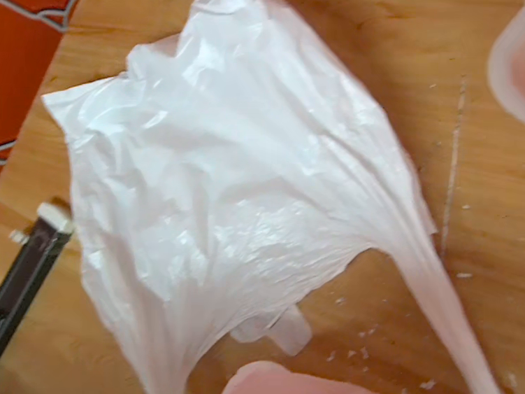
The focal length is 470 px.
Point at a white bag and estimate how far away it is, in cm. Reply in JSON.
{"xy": [245, 172], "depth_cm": 46.6}
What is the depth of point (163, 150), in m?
0.51
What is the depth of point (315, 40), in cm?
39.6
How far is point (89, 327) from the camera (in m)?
0.50
